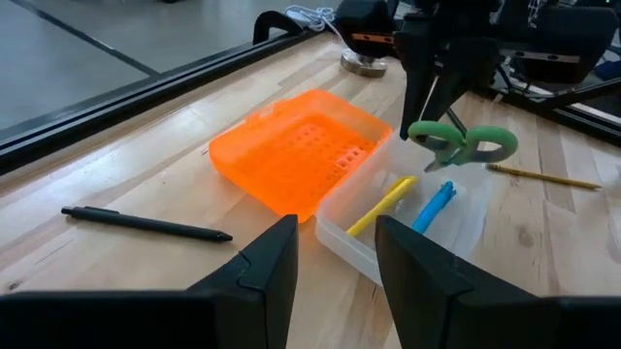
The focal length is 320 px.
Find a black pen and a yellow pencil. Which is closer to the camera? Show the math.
Black pen: at (104, 216), depth ≈ 26.8 cm
Yellow pencil: at (570, 182), depth ≈ 46.7 cm
Compare the depths: 26.8 < 46.7
Closer to the camera: black pen
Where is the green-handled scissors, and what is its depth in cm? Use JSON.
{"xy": [453, 145], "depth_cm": 23.9}
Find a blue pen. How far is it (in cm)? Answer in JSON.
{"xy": [444, 194], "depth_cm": 36.0}
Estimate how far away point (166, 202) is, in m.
0.300
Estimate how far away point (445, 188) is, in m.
0.367
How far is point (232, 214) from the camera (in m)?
0.305
